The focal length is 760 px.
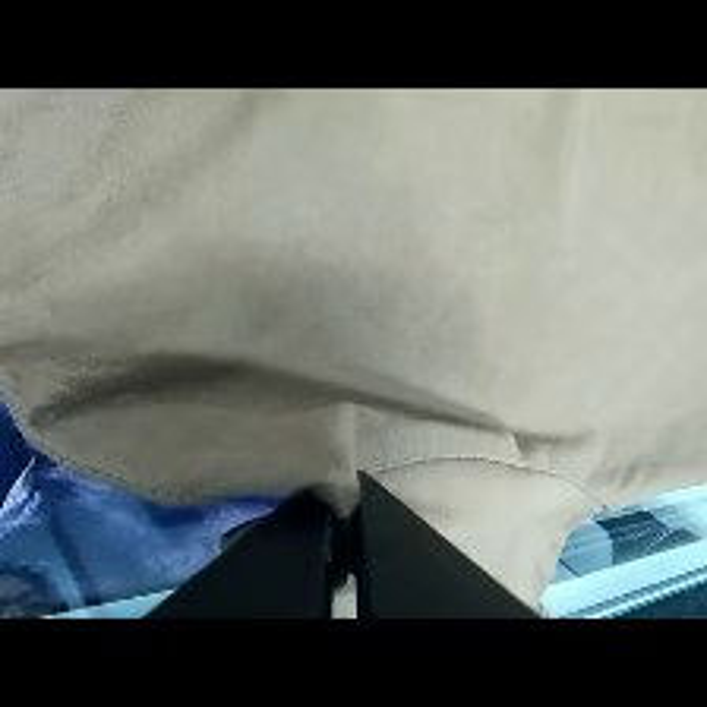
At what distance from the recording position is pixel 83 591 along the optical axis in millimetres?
210
